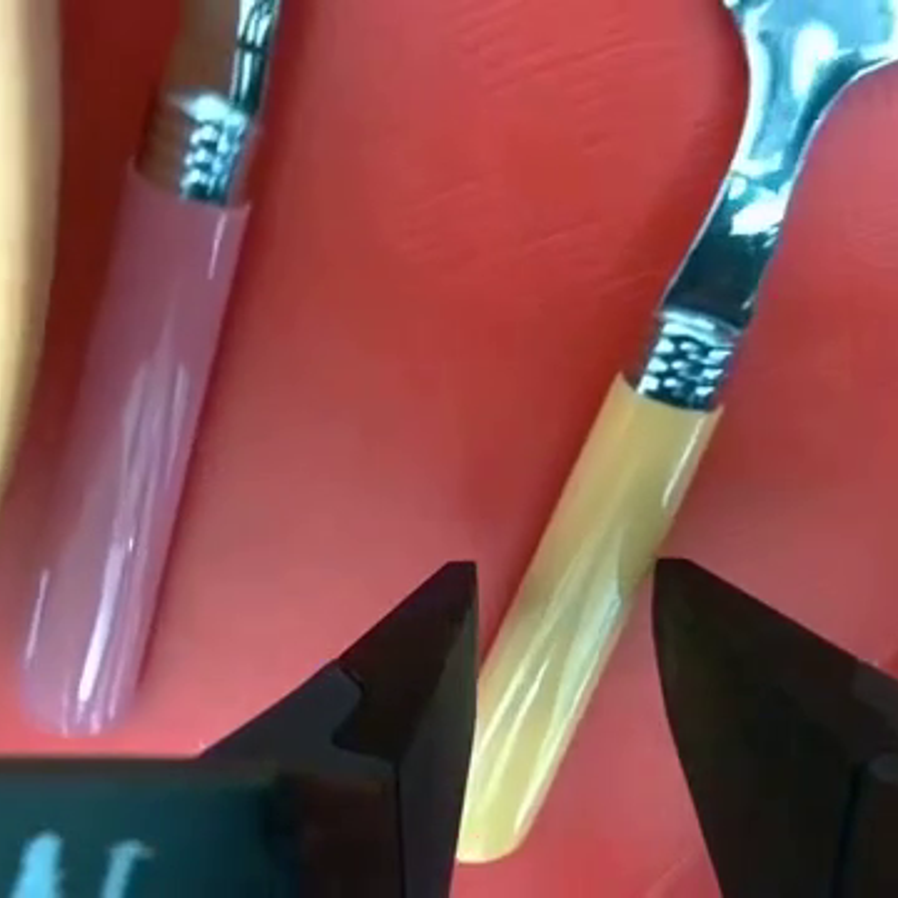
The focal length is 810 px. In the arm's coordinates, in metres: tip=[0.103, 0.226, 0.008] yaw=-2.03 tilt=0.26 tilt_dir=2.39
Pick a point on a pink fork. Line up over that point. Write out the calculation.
Pink fork: pixel (143, 487)
Spot straight below the gripper: (564, 592)
Gap right in the image: about -0.054 m
Gap up in the image: about 0.015 m
Image right, in the arm's axes = (cos(yaw), sin(yaw)) = (cos(-2.03), sin(-2.03)) = (-0.443, -0.896)
Image up, in the arm's axes = (-sin(yaw), cos(yaw)) = (0.896, -0.443)
Move = gap right * image right + gap up * image up = -0.054 * (-0.443, -0.896) + 0.015 * (0.896, -0.443) = (0.037, 0.042) m
Goal = tip + move = (0.103, 0.226) + (0.037, 0.042) = (0.140, 0.268) m
Length of the move = sqrt(0.037^2 + 0.042^2) = 0.056 m
Lined up before the move (within 0.02 m)? 0.056 >= 0.02, so no
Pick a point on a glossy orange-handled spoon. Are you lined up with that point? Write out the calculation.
Glossy orange-handled spoon: pixel (617, 535)
Spot straight below the gripper: (564, 592)
Gap right in the image: about 0.007 m
Gap up in the image: about 0.011 m
Image right, in the arm's axes = (cos(yaw), sin(yaw)) = (cos(-2.03), sin(-2.03)) = (-0.443, -0.896)
Image up, in the arm's axes = (-sin(yaw), cos(yaw)) = (0.896, -0.443)
Move = gap right * image right + gap up * image up = 0.007 * (-0.443, -0.896) + 0.011 * (0.896, -0.443) = (0.007, -0.011) m
Goal = tip + move = (0.103, 0.226) + (0.007, -0.011) = (0.110, 0.215) m
Length of the move = sqrt(0.007^2 + (-0.011)^2) = 0.013 m
Lined up (within 0.02 m)? 0.013 < 0.02, so yes
